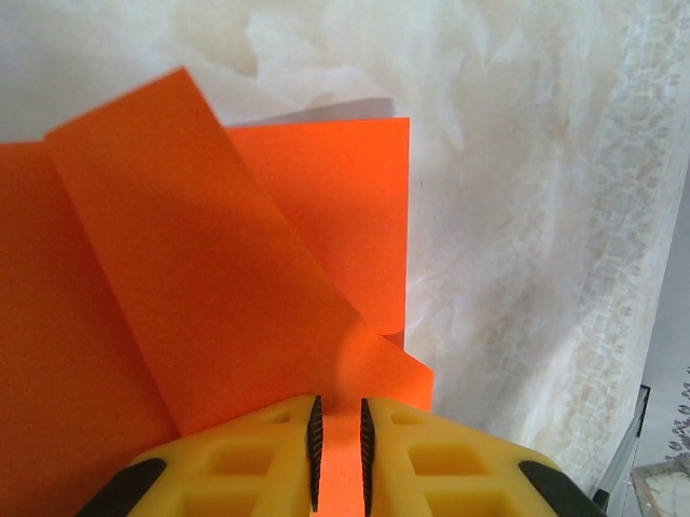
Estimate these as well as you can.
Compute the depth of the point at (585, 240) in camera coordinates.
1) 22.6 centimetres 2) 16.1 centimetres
1
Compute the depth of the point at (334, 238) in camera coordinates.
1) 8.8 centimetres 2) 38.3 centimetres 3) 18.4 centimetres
1
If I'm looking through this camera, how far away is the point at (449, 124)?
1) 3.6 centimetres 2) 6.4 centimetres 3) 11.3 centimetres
3
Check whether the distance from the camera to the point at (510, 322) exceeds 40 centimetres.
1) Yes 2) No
2
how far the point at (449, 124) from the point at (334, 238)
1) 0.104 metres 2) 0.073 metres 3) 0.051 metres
3
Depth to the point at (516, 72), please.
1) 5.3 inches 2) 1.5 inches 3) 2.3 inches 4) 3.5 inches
1
